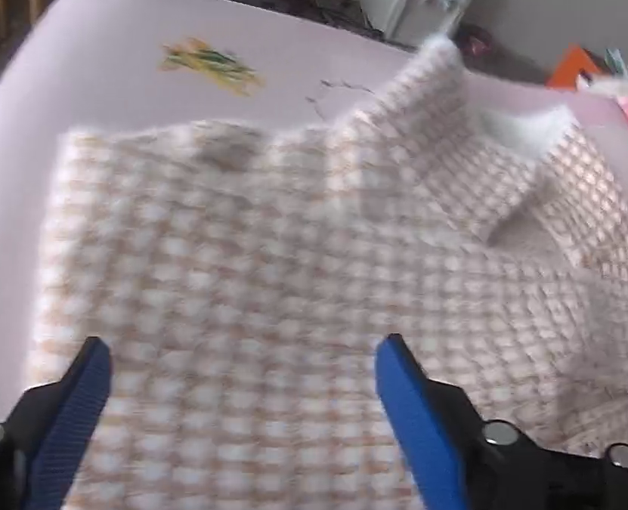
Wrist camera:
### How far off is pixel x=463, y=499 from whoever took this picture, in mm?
approx. 71 mm

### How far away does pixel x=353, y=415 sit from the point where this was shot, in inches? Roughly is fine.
approx. 6 in

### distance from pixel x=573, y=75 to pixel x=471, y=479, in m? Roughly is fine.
approx. 1.06 m

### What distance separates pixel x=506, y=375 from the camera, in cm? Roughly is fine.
approx. 20 cm

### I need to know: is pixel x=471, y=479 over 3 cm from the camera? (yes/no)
yes

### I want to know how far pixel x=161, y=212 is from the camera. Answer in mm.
approx. 168 mm

